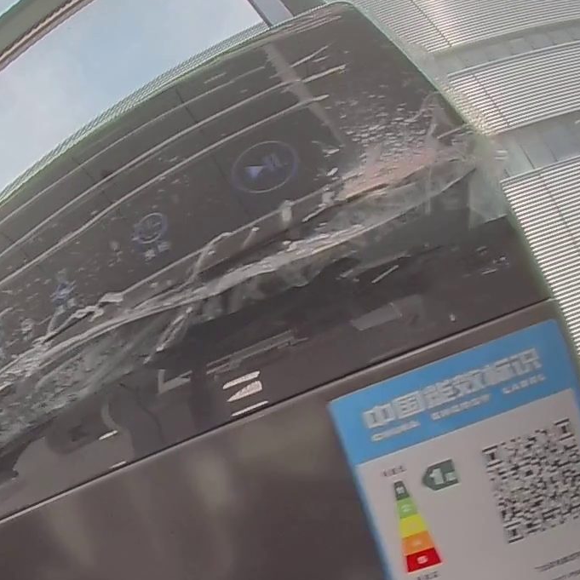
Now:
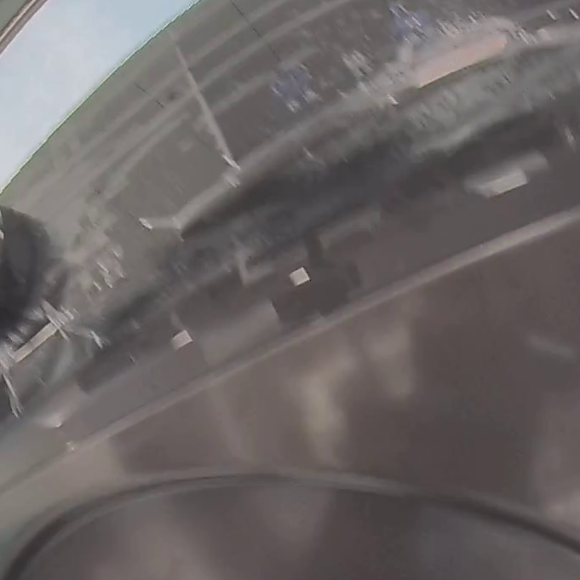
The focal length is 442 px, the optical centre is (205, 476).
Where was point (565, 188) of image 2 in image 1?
[158, 433]
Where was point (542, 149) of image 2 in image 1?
[139, 401]
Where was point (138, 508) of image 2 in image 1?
out of view
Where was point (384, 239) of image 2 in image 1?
[46, 463]
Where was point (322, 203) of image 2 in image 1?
[8, 434]
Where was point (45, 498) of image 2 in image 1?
out of view
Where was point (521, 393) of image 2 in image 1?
out of view
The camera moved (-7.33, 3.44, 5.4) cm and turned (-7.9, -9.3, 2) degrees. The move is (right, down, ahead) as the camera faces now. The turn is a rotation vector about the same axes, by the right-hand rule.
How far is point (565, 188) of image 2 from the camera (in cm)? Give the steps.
Same point in image 1: (158, 433)
Lens distortion: too large to triangulate
Estimated depth ≈ 7.2 cm
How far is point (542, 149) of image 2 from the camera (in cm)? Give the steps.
Same point in image 1: (139, 401)
Lens distortion: too large to triangulate
Estimated depth ≈ 7.0 cm
